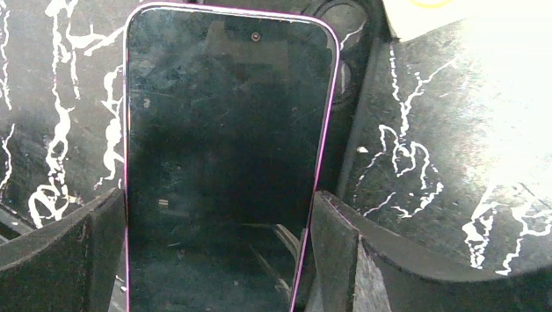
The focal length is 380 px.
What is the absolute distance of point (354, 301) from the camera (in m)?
0.10

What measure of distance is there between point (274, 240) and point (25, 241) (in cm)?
8.7

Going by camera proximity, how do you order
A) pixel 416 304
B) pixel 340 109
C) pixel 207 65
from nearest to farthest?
pixel 416 304 → pixel 207 65 → pixel 340 109

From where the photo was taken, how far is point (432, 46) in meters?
0.14

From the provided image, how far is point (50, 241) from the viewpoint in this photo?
0.09m

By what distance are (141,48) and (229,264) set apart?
8.8cm

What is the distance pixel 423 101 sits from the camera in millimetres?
142

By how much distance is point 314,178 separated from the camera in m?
0.14

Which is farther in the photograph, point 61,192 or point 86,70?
point 61,192

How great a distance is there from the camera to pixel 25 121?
20.2cm

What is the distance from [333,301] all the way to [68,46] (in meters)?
0.17

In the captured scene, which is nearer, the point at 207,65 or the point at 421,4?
the point at 421,4

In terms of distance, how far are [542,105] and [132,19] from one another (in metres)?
0.14

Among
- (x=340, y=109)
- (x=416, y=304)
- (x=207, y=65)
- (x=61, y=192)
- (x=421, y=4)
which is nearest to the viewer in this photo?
(x=416, y=304)

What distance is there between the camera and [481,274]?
0.229 feet

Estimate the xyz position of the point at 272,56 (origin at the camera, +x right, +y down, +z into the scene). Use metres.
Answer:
(-0.001, -0.033, 0.127)

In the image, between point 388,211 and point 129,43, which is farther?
point 388,211

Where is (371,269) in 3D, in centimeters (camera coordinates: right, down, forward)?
(2.1, 2.5, 8.8)

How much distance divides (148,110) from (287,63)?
2.01 inches

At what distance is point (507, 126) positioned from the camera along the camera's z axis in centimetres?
13.7

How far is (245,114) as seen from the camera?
13.3cm

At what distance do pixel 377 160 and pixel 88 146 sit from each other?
145mm

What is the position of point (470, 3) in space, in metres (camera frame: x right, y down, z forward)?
(0.049, -0.038, 0.100)
